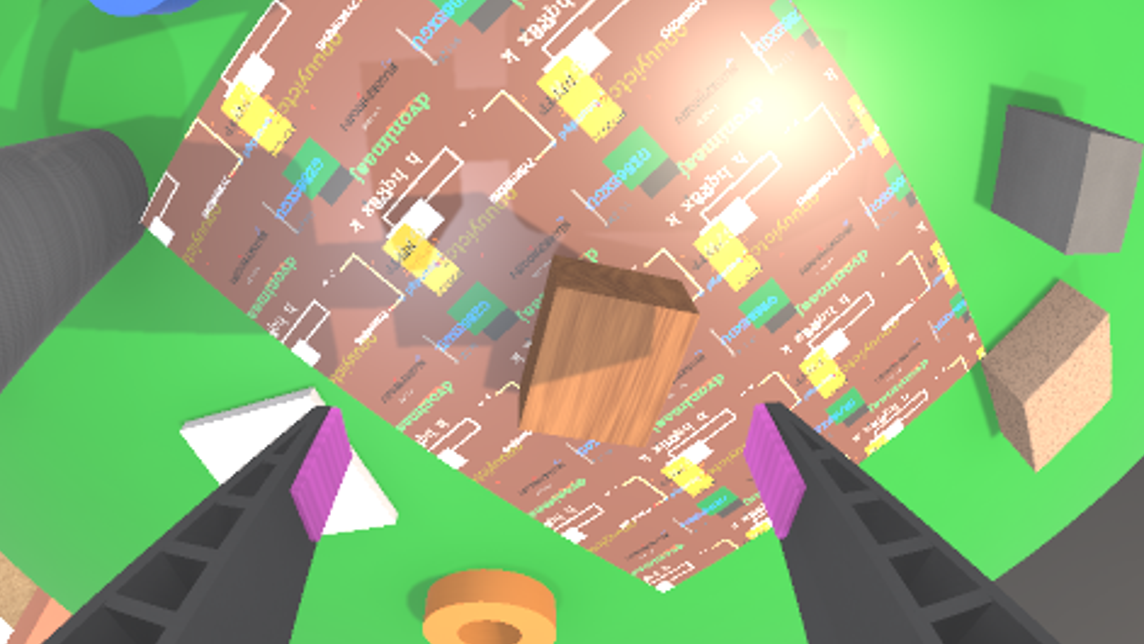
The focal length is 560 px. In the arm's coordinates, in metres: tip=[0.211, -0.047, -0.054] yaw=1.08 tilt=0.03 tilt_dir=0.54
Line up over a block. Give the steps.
Block: pixel (603, 353)
Going straight down, the gripper lands at: (542, 342)
Offset right in the picture ≈ 0.014 m
Offset up in the picture ≈ -0.004 m
Picture right, in the arm's axes = (cos(yaw), sin(yaw)) = (cos(1.08), sin(1.08)) = (0.471, 0.882)
Picture up, in the arm's axes = (-sin(yaw), cos(yaw)) = (-0.882, 0.471)
Move = offset right · picture right + offset up · picture up = 0.014 · (0.471, 0.882) + (-0.004) · (-0.882, 0.471) = (0.010, 0.010) m
Target = tip + move = (0.211, -0.047) + (0.010, 0.010) = (0.221, -0.037) m
Length of the move = √(0.010² + 0.010²) = 0.014 m
Lined up before the move (within 0.02 m)? 0.014 < 0.02, so yes
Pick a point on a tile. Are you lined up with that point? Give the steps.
Tile: pixel (265, 421)
Going straight down, the gripper lands at: (542, 342)
Offset right in the picture ≈ -0.105 m
Offset up in the picture ≈ -0.061 m
Picture right, in the arm's axes = (cos(yaw), sin(yaw)) = (cos(1.08), sin(1.08)) = (0.471, 0.882)
Picture up, in the arm's axes = (-sin(yaw), cos(yaw)) = (-0.882, 0.471)
Move = offset right · picture right + offset up · picture up = -0.105 · (0.471, 0.882) + (-0.061) · (-0.882, 0.471) = (0.004, -0.121) m
Target = tip + move = (0.211, -0.047) + (0.004, -0.121) = (0.215, -0.168) m
Length of the move = √(0.004² + (-0.121)²) = 0.121 m
Lined up (within 0.02 m)? 0.121 ≥ 0.02, so no
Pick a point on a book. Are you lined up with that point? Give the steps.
Book: pixel (576, 125)
Going straight down, the gripper lands at: (542, 342)
Offset right in the picture ≈ 0.008 m
Offset up in the picture ≈ 0.046 m
Picture right, in the arm's axes = (cos(yaw), sin(yaw)) = (cos(1.08), sin(1.08)) = (0.471, 0.882)
Picture up, in the arm's axes = (-sin(yaw), cos(yaw)) = (-0.882, 0.471)
Move = offset right · picture right + offset up · picture up = 0.008 · (0.471, 0.882) + 0.046 · (-0.882, 0.471) = (-0.037, 0.029) m
Target = tip + move = (0.211, -0.047) + (-0.037, 0.029) = (0.174, -0.018) m
Length of the move = √((-0.037)² + 0.029²) = 0.047 m
Lined up (within 0.02 m)? 0.047 ≥ 0.02, so no
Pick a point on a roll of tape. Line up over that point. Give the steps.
Roll of tape: pixel (489, 601)
Going straight down, the gripper lands at: (542, 342)
Offset right in the picture ≈ -0.025 m
Offset up in the picture ≈ -0.156 m
Picture right, in the arm's axes = (cos(yaw), sin(yaw)) = (cos(1.08), sin(1.08)) = (0.471, 0.882)
Picture up, in the arm's axes = (-sin(yaw), cos(yaw)) = (-0.882, 0.471)
Move = offset right · picture right + offset up · picture up = -0.025 · (0.471, 0.882) + (-0.156) · (-0.882, 0.471) = (0.126, -0.096) m
Target = tip + move = (0.211, -0.047) + (0.126, -0.096) = (0.337, -0.143) m
Length of the move = √(0.126² + (-0.096)²) = 0.158 m
Lined up before the move (within 0.02 m)? 0.158 ≥ 0.02, so no
